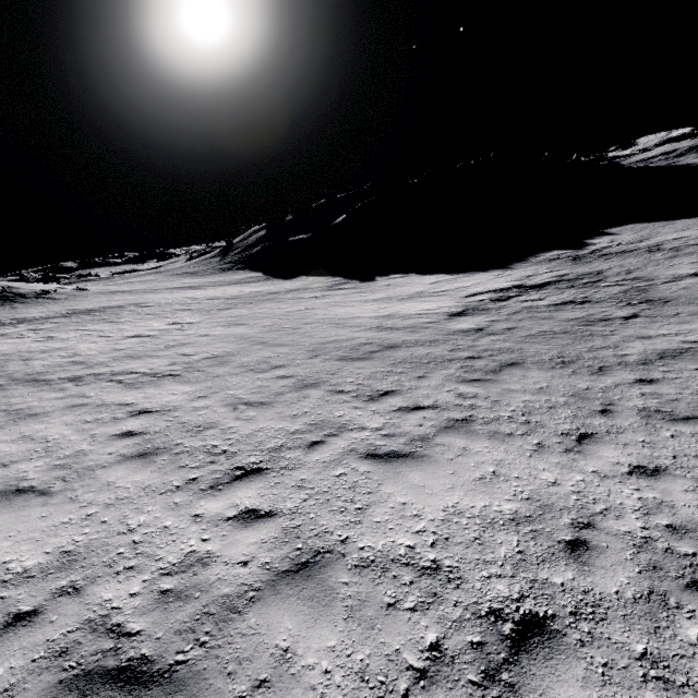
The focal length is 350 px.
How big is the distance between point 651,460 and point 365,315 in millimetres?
14224

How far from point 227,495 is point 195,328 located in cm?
1496

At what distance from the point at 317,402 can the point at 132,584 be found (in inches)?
201

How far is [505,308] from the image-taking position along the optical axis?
17688 millimetres

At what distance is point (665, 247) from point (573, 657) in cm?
3087

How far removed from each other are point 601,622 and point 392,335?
1151 centimetres

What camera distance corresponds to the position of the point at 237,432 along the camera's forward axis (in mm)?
7109

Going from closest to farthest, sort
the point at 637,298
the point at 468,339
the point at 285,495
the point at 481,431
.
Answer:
the point at 285,495 < the point at 481,431 < the point at 468,339 < the point at 637,298

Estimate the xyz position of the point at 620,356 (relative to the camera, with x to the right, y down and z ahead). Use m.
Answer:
(7.81, 0.20, 10.06)

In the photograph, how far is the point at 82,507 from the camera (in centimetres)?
500

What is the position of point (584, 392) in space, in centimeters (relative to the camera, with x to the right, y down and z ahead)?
(545, 100, 809)

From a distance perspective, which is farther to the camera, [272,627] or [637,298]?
[637,298]

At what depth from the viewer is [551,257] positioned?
28.3 meters

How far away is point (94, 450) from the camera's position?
6.60 metres

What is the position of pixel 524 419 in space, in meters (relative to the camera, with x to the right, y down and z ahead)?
(3.55, 1.43, 7.08)

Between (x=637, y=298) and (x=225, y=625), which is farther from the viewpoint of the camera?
(x=637, y=298)

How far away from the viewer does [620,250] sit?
26.1 m

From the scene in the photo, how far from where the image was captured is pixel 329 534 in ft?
14.2

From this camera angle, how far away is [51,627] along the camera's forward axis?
3.34 m

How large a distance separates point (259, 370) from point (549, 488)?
8413 millimetres

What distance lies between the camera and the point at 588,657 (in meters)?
2.99

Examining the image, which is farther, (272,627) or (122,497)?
(122,497)

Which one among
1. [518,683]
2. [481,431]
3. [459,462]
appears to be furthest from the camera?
[481,431]
